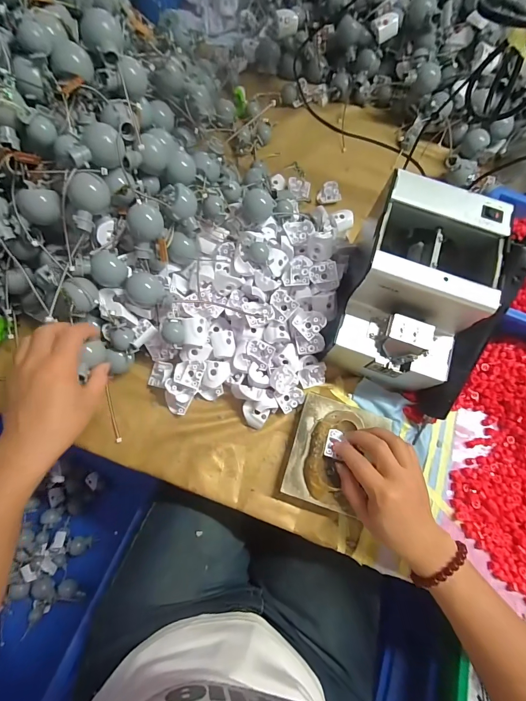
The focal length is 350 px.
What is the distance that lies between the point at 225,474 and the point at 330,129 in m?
0.556

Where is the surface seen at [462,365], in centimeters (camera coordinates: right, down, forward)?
(21.5, 1.7, 37.8)

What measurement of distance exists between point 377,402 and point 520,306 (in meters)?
0.210

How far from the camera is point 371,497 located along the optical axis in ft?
1.104

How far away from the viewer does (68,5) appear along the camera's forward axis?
360 mm

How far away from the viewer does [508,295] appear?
367 millimetres

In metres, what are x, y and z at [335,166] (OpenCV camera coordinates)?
(0.113, -0.287, 0.551)

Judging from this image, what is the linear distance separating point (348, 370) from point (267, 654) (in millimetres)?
323

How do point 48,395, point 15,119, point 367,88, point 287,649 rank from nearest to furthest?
point 48,395 < point 15,119 < point 287,649 < point 367,88

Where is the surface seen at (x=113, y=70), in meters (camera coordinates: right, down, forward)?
(-0.149, -0.277, 0.346)

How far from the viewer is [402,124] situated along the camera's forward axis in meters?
0.587

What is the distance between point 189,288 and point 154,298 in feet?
0.170

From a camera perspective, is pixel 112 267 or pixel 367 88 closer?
pixel 112 267

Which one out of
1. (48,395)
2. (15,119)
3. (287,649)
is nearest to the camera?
(48,395)

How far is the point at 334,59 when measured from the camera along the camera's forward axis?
58.1 centimetres

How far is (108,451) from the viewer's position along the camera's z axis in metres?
0.384

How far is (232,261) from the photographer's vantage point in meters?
0.402

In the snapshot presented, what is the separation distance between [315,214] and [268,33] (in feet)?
1.191

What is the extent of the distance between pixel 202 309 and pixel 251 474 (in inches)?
7.81

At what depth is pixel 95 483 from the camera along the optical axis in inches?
27.68

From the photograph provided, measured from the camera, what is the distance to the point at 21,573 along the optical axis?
2.119ft

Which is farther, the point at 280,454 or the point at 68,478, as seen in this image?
the point at 68,478
